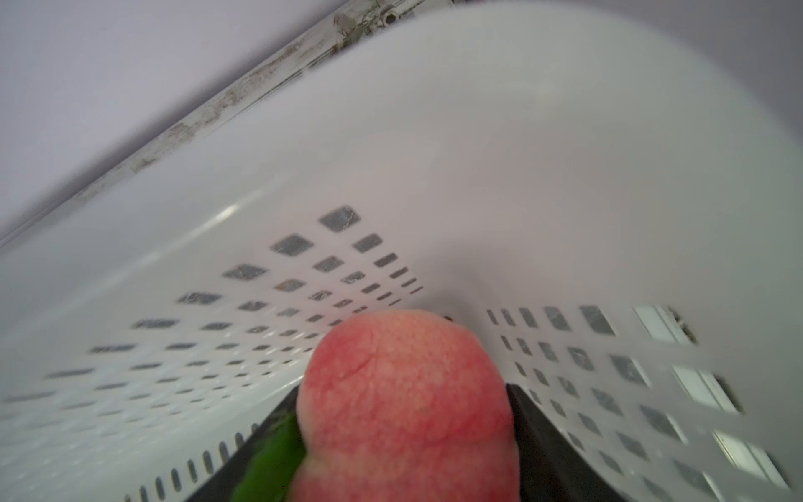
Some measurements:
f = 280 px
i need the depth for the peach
6.6 cm
